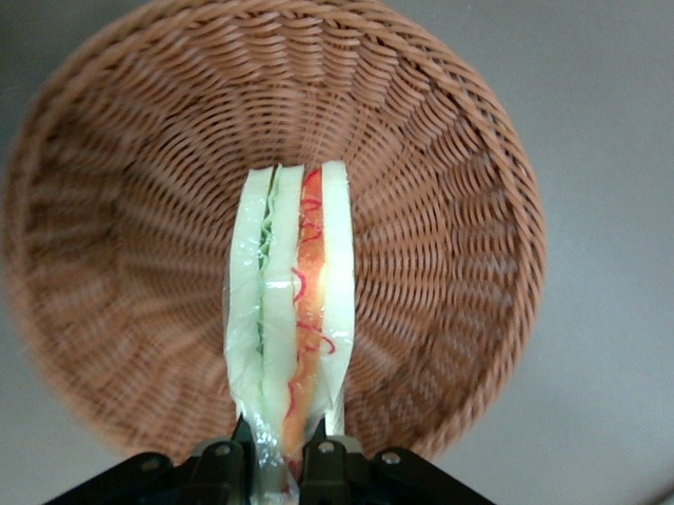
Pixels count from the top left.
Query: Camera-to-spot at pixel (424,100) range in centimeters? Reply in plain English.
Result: It's roughly 21.3 cm from the lens.
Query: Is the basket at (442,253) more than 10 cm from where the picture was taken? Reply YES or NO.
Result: YES
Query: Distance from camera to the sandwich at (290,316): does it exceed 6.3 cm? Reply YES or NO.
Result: YES
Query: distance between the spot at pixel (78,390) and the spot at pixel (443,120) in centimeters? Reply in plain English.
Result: Close to 25.9 cm.
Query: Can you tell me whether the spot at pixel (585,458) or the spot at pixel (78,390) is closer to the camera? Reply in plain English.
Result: The closer one is the spot at pixel (78,390).
